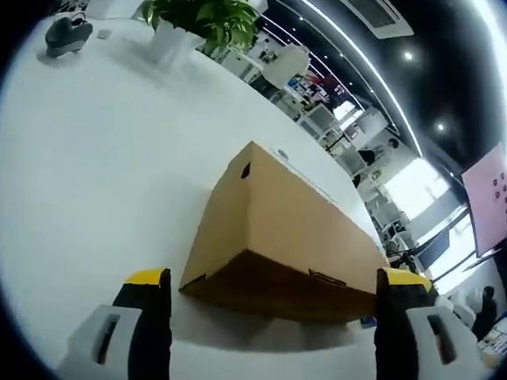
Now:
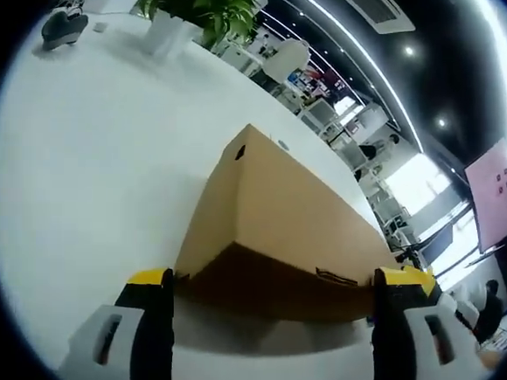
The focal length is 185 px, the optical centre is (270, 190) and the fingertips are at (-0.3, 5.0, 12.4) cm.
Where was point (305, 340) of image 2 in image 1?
[299, 338]
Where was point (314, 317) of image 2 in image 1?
[312, 317]
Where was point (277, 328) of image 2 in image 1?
[272, 326]
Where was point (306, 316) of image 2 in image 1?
[305, 316]
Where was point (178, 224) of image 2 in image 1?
[184, 230]
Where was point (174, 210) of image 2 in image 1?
[180, 217]
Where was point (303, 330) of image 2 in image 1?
[298, 329]
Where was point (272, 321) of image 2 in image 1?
[268, 320]
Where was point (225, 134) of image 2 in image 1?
[225, 145]
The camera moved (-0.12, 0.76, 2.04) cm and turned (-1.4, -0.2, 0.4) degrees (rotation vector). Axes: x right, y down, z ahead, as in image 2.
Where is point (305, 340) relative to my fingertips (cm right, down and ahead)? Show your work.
Same point in image 1: (299, 338)
Lens distortion: too large to triangulate
Estimated depth ≈ 16.1 cm
Right of the camera ≈ 4.1 cm
Down from the camera ≈ 17.5 cm
Offset = (right, down, depth) - fingertips = (4.1, 17.5, 16.1) - (-0.3, 5.0, 12.4) = (4.4, 12.5, 3.7) cm
If I closed now, would that point be between the fingertips? no
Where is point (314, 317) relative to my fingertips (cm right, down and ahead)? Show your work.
Same point in image 1: (312, 317)
Lens distortion: too large to triangulate
Estimated depth ≈ 16.4 cm
Right of the camera ≈ 4.8 cm
Down from the camera ≈ 13.9 cm
Offset = (right, down, depth) - fingertips = (4.8, 13.9, 16.4) - (-0.3, 5.0, 12.4) = (5.1, 8.9, 4.0) cm
If I closed now, would that point be between the fingertips? no
